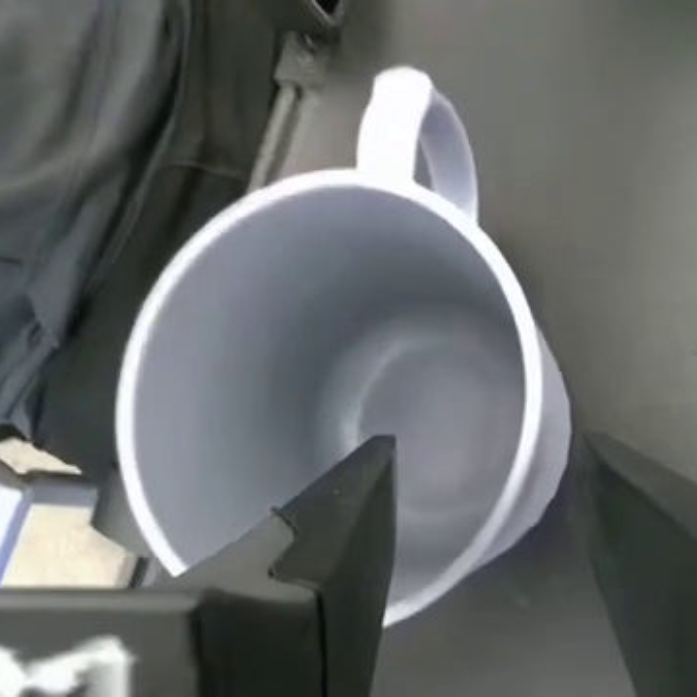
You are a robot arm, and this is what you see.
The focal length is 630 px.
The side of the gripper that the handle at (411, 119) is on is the left.
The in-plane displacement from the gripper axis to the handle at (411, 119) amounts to 1 centimeter left and 6 centimeters up.
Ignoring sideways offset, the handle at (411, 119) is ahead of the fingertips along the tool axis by 5 centimeters.
